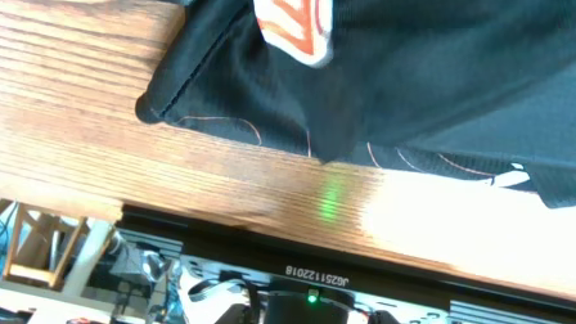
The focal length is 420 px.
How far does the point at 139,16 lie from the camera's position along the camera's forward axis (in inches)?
5.69

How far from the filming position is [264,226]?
0.972 feet

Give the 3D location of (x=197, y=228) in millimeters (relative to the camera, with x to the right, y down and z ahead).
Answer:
(-68, 50, 319)

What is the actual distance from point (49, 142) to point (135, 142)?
0.208ft

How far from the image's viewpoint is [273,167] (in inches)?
8.50

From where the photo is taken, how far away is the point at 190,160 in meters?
0.23

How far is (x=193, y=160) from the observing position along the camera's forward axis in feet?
0.75

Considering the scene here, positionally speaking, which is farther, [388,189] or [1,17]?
[388,189]

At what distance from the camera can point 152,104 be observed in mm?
155

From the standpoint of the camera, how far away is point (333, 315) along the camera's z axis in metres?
0.30

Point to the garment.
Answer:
[517, 62]

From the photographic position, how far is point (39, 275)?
58.22 inches

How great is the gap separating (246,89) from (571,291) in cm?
27.6

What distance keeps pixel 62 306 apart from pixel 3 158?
4.392 ft

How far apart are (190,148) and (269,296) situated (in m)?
0.13

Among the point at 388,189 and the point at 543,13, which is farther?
the point at 388,189

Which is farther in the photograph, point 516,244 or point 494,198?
point 516,244

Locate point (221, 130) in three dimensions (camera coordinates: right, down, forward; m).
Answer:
(-0.025, -0.012, 0.159)
